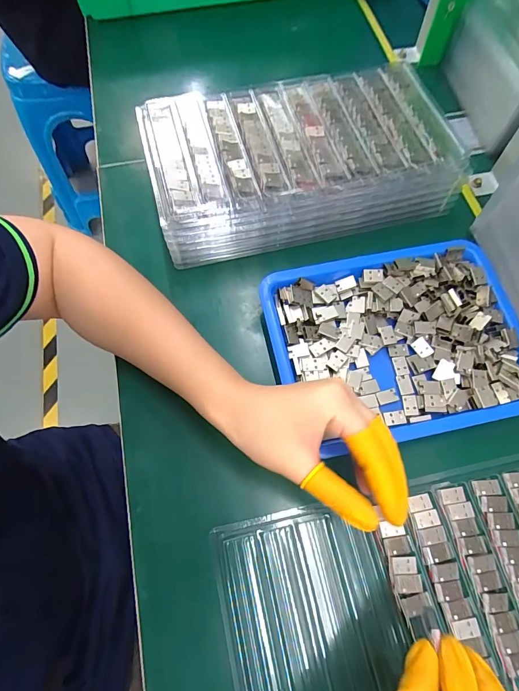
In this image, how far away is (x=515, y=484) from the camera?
0.854 feet

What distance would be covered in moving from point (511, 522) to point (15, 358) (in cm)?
133.4

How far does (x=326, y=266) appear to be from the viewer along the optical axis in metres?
0.339

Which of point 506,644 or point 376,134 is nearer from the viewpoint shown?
point 506,644

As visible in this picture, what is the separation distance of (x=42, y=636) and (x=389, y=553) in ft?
0.921

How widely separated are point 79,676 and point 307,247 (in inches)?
19.15

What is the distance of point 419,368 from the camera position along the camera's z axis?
0.305m

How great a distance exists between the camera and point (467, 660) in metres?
0.159

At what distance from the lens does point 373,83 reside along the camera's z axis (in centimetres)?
40.1

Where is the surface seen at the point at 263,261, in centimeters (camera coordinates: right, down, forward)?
(0.5, -8.2, 38.3)

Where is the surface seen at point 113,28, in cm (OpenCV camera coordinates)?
(-20.9, -44.8, 58.6)

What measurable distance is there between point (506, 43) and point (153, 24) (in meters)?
0.465

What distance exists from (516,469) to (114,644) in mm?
433

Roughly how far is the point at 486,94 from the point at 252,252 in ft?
1.410

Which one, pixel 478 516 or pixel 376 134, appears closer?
pixel 478 516

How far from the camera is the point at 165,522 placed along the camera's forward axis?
26.2 cm

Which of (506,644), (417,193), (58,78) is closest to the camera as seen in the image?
(506,644)

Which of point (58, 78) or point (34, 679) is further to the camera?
point (58, 78)

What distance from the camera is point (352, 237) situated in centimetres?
38.8

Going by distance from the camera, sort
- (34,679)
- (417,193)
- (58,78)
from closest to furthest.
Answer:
(34,679)
(417,193)
(58,78)

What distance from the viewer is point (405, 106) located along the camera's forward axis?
1.273 feet

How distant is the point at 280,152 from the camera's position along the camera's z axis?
36.5cm

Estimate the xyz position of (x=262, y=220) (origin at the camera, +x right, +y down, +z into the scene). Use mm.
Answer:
(4, -110, 344)
